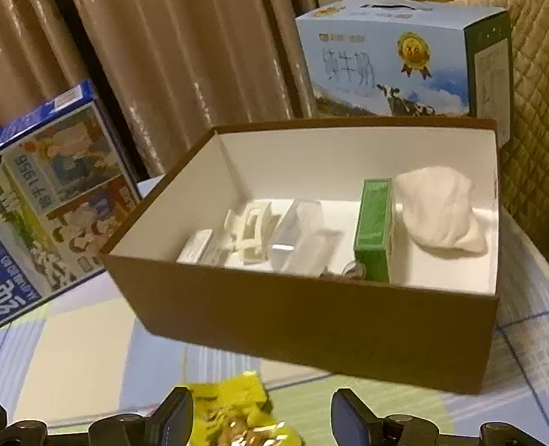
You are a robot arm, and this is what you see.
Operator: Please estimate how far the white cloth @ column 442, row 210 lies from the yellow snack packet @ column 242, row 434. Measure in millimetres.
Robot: 282 millimetres
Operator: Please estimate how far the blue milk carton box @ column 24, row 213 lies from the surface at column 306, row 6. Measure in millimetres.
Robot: 1193 millimetres
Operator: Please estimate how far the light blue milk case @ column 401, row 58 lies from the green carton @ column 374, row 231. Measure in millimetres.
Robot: 239 millimetres
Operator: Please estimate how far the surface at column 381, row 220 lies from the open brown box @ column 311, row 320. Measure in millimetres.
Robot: 145 millimetres
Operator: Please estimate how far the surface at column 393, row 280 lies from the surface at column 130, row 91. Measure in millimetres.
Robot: 1370 millimetres
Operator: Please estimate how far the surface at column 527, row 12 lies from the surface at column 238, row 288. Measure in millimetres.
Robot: 642 millimetres
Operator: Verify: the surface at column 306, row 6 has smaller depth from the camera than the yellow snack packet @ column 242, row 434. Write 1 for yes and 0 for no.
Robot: 0
